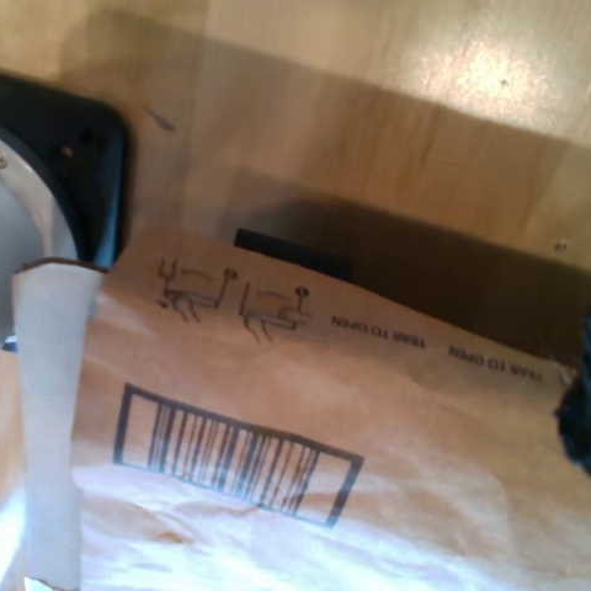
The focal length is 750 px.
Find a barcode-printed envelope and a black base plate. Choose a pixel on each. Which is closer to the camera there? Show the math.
Barcode-printed envelope: pixel (286, 430), depth: about 22.3 cm
Black base plate: pixel (72, 138), depth: about 29.2 cm
Depths: 22.3 < 29.2
Closer: barcode-printed envelope
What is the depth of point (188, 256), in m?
0.223
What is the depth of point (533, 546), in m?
0.227
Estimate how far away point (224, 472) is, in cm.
23.7
